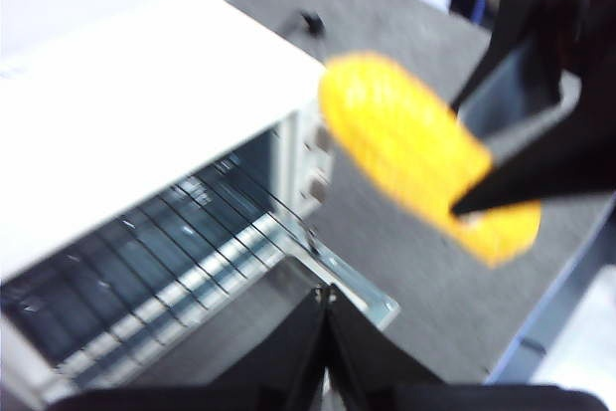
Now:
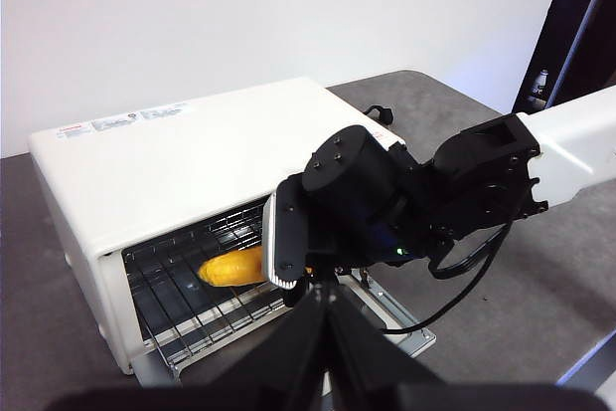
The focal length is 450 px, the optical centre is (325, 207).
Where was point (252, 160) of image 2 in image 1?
[144, 134]
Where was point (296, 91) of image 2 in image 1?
[195, 18]
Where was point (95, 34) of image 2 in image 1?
out of view
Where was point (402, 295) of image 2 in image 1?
[356, 251]
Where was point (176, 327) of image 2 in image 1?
[87, 350]
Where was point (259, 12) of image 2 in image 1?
out of view
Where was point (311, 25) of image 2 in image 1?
out of view
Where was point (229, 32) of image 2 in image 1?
out of view
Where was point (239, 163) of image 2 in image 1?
[126, 141]
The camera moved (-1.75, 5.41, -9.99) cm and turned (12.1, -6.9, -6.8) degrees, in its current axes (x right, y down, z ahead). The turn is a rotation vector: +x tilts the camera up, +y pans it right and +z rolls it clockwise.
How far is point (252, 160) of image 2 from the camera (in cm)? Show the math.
In image 1: (144, 134)
Lens distortion: small
With the camera's turn undone = (144, 134) rotated by (-12.1, 6.9, 6.8) degrees = (210, 214)
Parallax in y = 214 − 160 = 54 px
Pixels from centre = 214 − 207 = 7 px
Depth = (focal length × move down − pixels from centre × move ahead) / parallax = (450 × 5.41 − 7 × (-9.99)) / 54 = (2434.5 − (-69.93)) / 54 = 2504.43 / 54 = 46.4 cm
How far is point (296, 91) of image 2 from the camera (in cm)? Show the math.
In image 1: (195, 18)
Lens distortion: small
With the camera's turn undone = (195, 18) rotated by (-12.1, 6.9, 6.8) degrees = (274, 116)
Parallax in y = 116 − 91 = 25 px
Pixels from centre = 116 − 207 = -91 px
Depth = (focal length × move down − pixels from centre × move ahead) / parallax = (450 × 5.41 − (-91) × (-9.99)) / 25 = (2434.5 − 909.09) / 25 = 1525.41 / 25 = 61.0 cm
